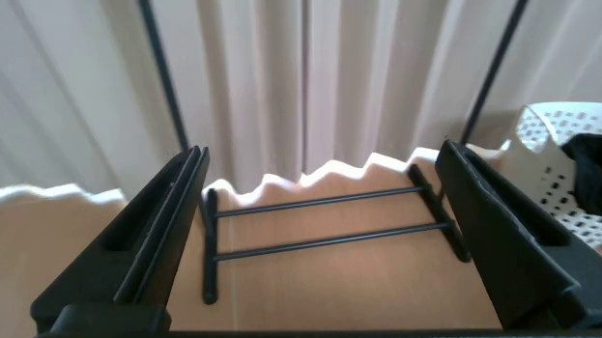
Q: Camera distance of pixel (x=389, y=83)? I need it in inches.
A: I'd say 41.6 in.
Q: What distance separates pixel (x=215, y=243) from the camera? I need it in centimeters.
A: Looks like 97.3 cm.
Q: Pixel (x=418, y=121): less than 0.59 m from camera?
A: No
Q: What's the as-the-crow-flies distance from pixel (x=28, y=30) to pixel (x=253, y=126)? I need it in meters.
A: Around 0.588 m, point to point.
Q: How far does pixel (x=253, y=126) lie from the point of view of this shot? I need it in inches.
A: 39.6 in.
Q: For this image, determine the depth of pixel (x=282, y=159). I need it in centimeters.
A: Maybe 110.9 cm.
